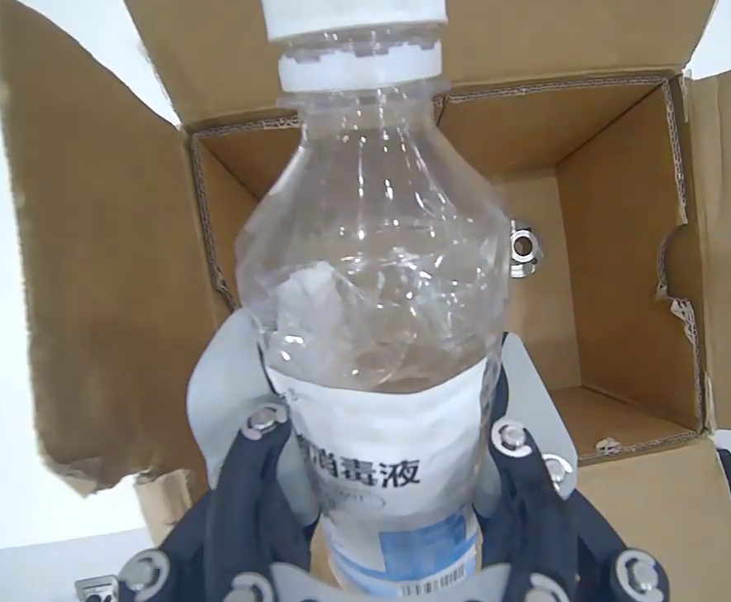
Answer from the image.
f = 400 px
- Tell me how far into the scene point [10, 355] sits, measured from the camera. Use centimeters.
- approx. 38.8cm
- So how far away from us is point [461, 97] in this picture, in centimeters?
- approx. 23.9cm
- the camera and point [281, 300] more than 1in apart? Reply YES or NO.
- YES
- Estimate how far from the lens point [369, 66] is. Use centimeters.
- approx. 6.9cm
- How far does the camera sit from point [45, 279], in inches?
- approx. 4.7in
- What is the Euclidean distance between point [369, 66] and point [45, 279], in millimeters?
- approx. 112mm
